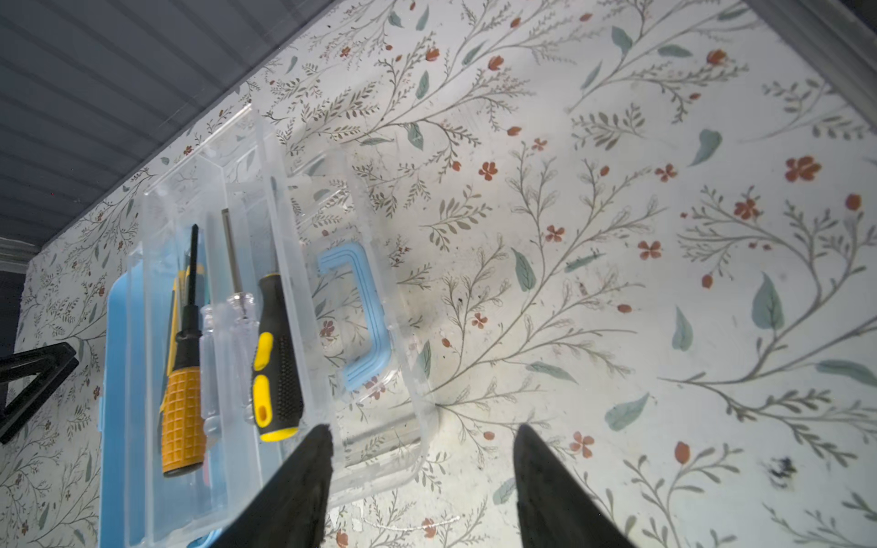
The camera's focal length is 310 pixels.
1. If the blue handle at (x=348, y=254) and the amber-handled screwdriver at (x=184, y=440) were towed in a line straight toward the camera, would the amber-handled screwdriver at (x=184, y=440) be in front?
yes
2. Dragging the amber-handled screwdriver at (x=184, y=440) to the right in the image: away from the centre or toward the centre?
toward the centre
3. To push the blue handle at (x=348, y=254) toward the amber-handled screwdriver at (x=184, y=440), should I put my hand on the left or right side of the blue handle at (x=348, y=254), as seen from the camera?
right
